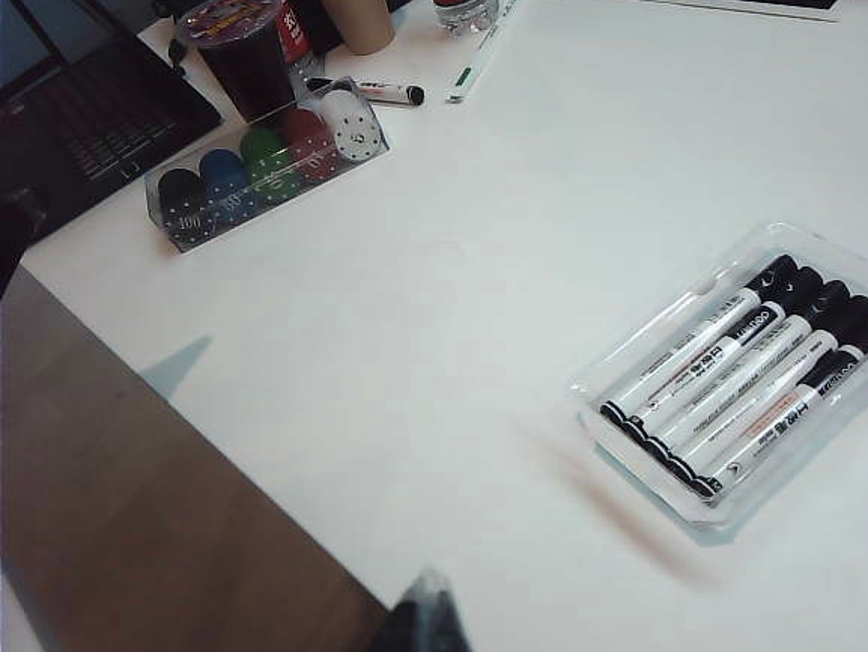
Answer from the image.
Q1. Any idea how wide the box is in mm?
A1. around 113 mm

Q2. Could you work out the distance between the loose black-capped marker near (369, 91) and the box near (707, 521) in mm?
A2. around 519 mm

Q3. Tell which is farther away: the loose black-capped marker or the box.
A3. the loose black-capped marker

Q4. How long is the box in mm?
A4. around 172 mm

